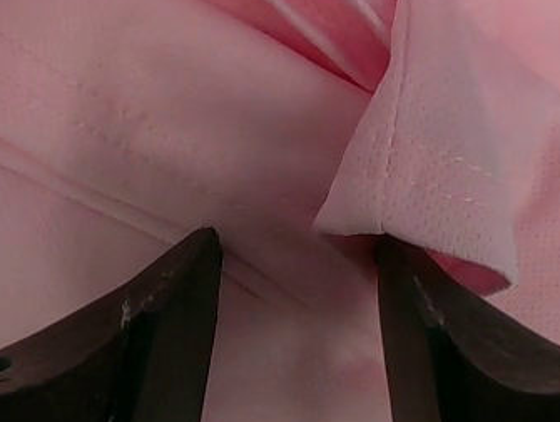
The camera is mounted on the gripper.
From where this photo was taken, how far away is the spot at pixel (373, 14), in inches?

5.5 in

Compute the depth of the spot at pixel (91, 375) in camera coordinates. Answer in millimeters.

74 mm

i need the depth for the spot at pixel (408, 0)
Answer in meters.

0.139 m

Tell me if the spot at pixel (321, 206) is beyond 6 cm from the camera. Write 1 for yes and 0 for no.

1

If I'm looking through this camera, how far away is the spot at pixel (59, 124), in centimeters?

13.9 cm

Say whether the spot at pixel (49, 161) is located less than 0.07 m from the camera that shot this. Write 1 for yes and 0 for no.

0

